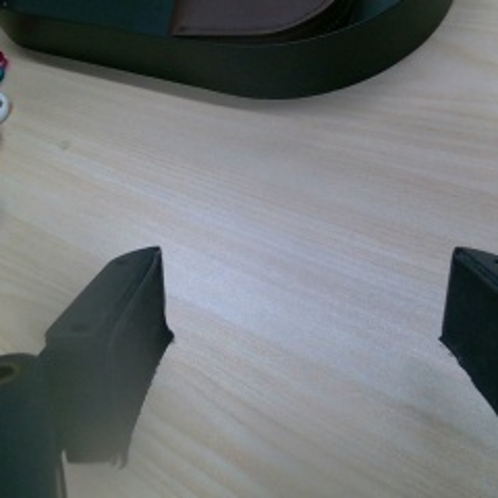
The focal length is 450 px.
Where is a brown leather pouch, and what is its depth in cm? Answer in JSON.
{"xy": [252, 21], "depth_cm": 18.8}
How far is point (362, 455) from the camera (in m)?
0.13
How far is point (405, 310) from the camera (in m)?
0.15
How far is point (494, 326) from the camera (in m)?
0.08
